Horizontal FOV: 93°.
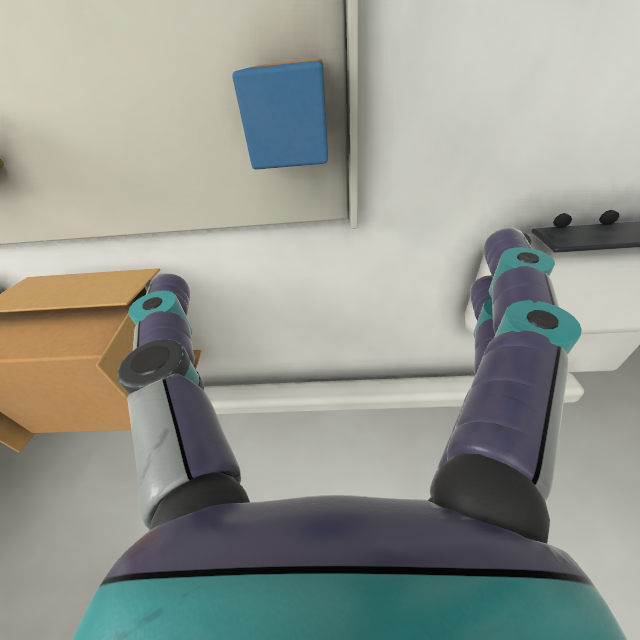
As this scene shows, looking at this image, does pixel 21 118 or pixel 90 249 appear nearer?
pixel 21 118

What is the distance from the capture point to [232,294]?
0.456 meters

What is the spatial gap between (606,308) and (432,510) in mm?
499

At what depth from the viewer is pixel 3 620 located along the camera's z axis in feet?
3.208

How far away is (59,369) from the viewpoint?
29.4 centimetres

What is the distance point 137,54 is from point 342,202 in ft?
0.746

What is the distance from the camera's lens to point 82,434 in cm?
145.9

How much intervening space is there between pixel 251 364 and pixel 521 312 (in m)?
0.536

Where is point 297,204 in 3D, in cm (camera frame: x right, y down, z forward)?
(-2.6, -13.6, 35.1)

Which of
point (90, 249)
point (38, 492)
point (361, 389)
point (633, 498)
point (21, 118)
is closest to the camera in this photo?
point (21, 118)

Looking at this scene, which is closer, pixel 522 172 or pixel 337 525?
pixel 337 525

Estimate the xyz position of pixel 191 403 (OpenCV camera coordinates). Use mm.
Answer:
(-30, 20, 70)

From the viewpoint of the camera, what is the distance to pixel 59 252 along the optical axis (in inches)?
16.15

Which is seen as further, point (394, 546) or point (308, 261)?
point (308, 261)

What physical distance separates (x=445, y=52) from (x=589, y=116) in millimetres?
164

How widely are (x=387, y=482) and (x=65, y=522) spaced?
4.201 ft

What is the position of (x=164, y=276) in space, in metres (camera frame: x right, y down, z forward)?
(-0.059, -0.017, 0.114)

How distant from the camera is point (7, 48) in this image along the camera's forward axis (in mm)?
262

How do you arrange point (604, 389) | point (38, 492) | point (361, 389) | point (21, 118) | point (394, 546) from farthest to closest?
point (604, 389), point (38, 492), point (361, 389), point (21, 118), point (394, 546)

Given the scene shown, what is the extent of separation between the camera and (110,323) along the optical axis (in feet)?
1.036

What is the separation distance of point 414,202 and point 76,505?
166.7 cm

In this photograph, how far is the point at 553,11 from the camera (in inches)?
9.87

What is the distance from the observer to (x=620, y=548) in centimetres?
98.5
